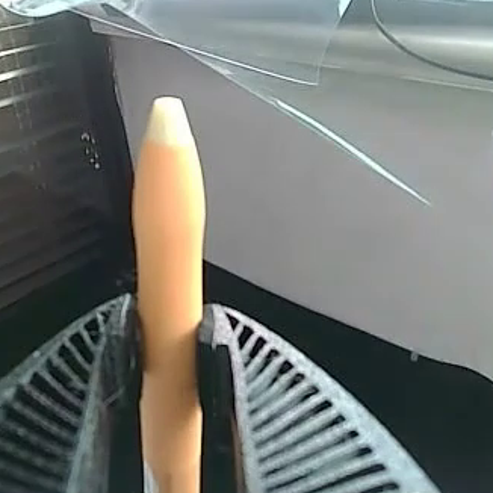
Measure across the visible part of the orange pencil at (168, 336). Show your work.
True size ≈ 1.1 cm
Opposite edges: (139, 336), (197, 336)
Apparent size = 197 − 139 = 58 px
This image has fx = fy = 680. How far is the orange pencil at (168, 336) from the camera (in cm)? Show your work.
Distance from the camera = focal length × true size / apparent size = 680 × 1.1 / 58 = 12.9 cm
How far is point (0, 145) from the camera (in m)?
0.77
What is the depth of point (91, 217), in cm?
88.5
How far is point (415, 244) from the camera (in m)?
0.55
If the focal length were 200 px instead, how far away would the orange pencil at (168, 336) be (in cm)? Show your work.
Distance from the camera = focal length × true size / apparent size = 200 × 1.1 / 58 = 3.8 cm
